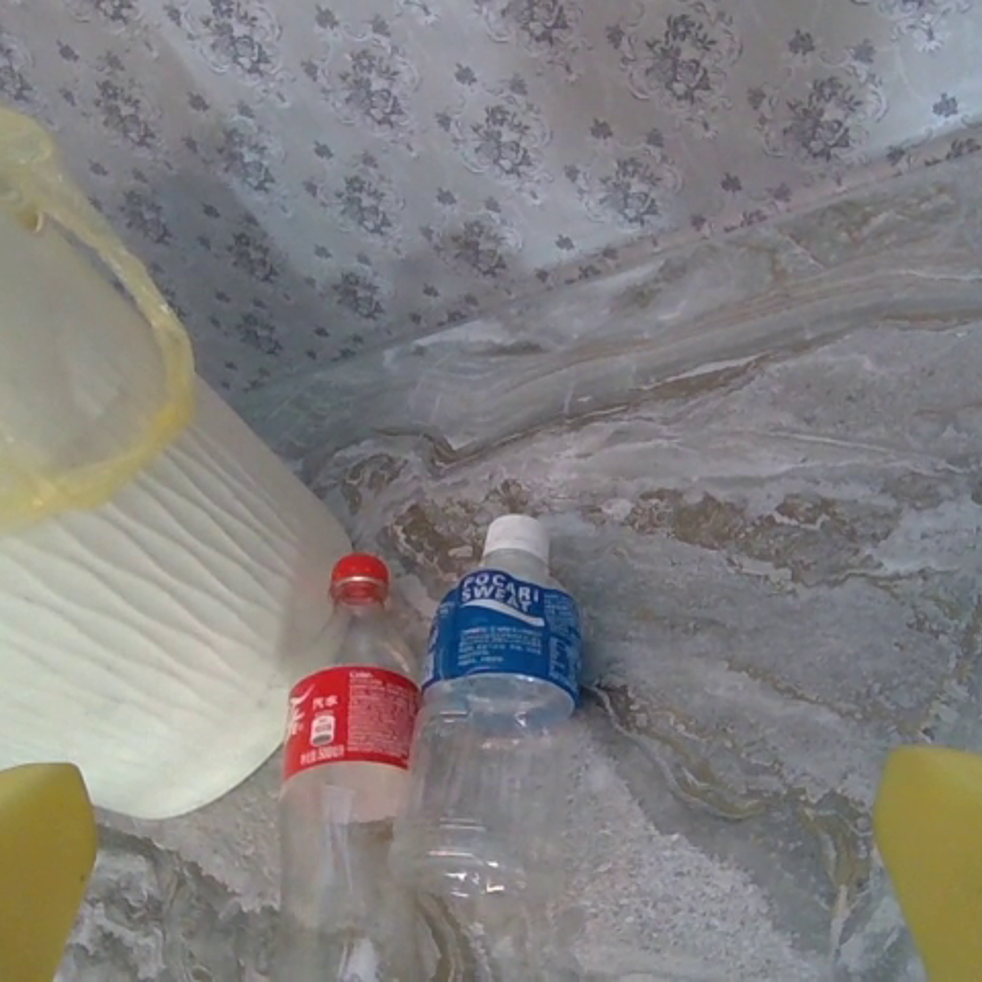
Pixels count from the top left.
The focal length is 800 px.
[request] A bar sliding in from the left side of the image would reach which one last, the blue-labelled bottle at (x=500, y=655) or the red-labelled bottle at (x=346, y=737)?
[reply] the blue-labelled bottle
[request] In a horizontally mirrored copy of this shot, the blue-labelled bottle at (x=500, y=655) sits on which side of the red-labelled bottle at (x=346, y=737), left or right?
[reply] left
